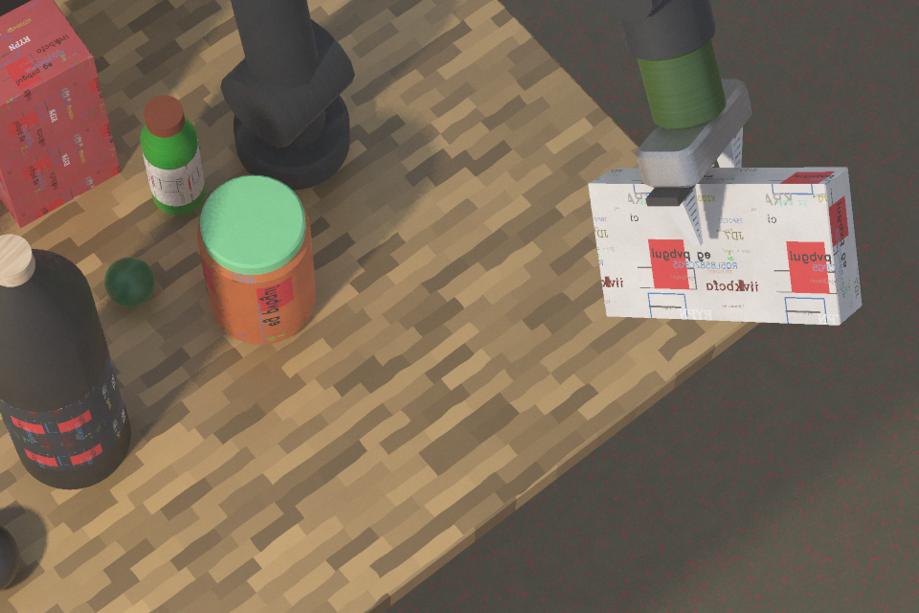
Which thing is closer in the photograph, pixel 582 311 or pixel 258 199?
pixel 258 199

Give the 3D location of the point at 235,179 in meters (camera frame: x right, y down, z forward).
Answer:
(-0.166, -0.094, 1.615)

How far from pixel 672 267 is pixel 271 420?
0.419 m

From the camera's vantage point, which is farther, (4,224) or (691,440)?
(691,440)

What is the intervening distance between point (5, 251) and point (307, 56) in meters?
0.346

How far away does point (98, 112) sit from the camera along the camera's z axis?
1.674 metres

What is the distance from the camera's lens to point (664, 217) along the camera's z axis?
54.43 inches

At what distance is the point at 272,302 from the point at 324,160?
0.158 m

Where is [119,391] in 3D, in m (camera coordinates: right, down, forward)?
(-0.251, 0.062, 1.602)

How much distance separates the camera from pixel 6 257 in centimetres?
138.8

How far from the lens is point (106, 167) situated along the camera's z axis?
1748 millimetres

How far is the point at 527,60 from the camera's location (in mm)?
1824

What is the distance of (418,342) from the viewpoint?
67.37 inches

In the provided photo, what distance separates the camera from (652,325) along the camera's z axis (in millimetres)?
1723

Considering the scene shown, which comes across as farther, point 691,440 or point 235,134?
point 691,440

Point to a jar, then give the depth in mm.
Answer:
(257, 260), 1587 mm

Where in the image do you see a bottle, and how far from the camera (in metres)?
[171,156], 1.671 metres

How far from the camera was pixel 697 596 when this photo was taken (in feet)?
7.942

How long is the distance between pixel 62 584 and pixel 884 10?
60.13 inches
